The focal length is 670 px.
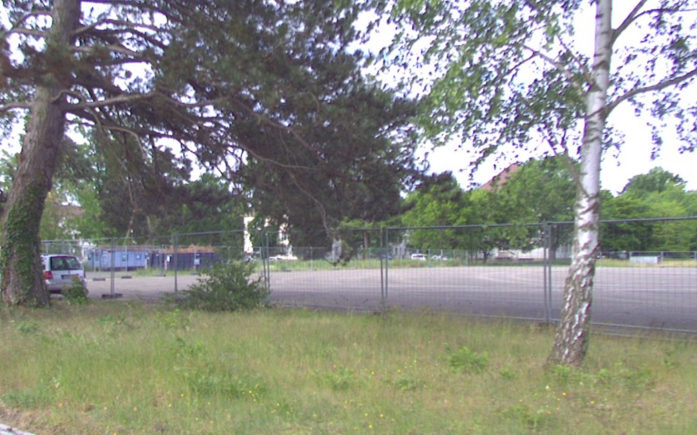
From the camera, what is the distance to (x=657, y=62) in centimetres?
820

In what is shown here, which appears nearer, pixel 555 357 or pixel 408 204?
pixel 555 357

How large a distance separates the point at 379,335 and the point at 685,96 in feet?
15.5

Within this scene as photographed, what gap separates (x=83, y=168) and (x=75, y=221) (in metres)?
33.4

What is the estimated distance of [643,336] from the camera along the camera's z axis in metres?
8.28

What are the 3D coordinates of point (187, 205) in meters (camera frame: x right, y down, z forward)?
(-4.88, -0.36, 19.78)

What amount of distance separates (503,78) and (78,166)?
15.6 metres

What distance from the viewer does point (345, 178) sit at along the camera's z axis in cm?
1245

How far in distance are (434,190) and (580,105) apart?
3662 millimetres

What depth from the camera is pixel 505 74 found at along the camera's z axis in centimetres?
791

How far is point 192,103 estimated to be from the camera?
500 inches

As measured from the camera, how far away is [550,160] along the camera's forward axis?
9398 millimetres

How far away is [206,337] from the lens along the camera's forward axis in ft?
27.9

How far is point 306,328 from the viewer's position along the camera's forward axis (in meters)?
9.40

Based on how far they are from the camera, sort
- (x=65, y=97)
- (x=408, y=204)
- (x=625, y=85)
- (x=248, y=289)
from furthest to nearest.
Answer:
(x=248, y=289) > (x=65, y=97) > (x=408, y=204) > (x=625, y=85)

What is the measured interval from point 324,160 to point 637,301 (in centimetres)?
1247

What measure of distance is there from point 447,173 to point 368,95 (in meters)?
1.97

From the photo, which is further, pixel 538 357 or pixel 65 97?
pixel 65 97

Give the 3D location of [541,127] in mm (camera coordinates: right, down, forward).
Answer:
(2322, -1072, 8721)

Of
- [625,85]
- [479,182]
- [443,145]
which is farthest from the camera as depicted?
[479,182]

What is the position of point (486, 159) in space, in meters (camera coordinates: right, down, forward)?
(1.64, -0.69, 8.57)

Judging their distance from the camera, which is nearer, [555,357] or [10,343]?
[555,357]

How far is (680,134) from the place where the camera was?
26.4 ft
